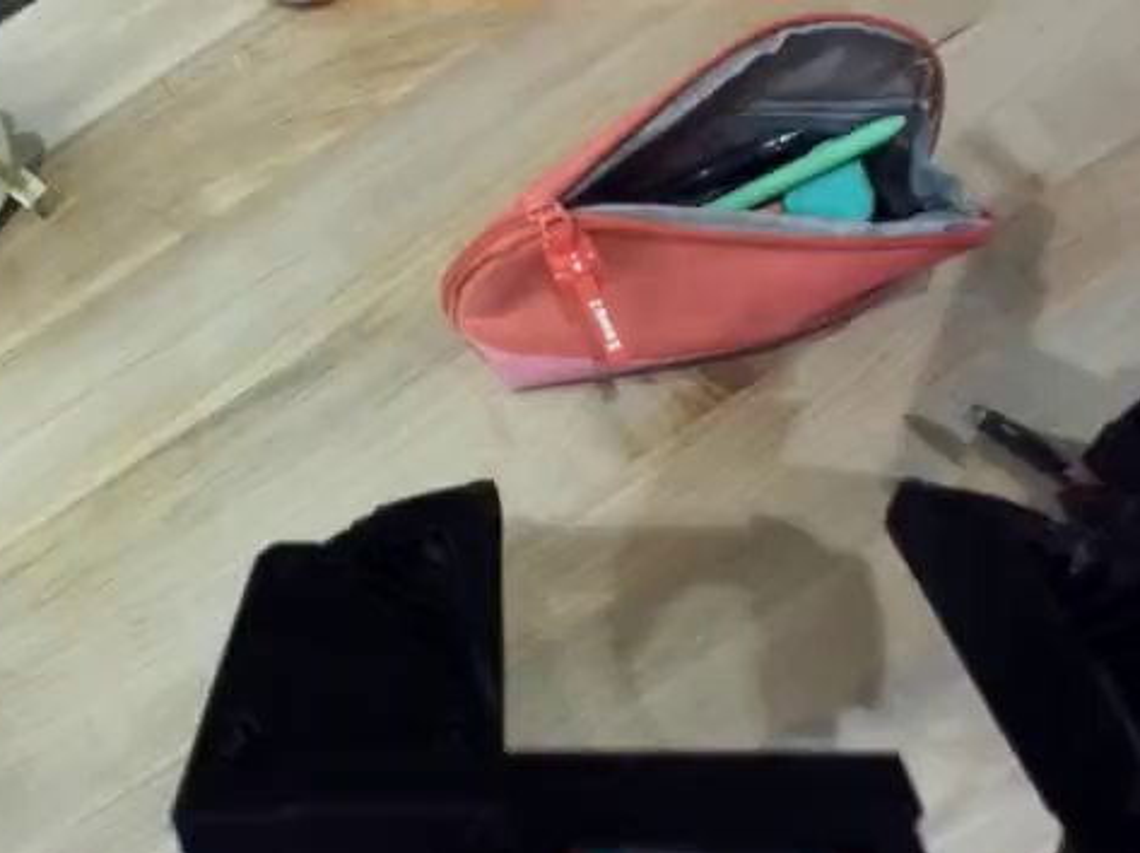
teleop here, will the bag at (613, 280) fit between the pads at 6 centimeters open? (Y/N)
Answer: N
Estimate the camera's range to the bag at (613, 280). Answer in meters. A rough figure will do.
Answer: around 0.36 meters
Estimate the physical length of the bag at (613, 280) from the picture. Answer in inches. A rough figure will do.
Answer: around 9 inches
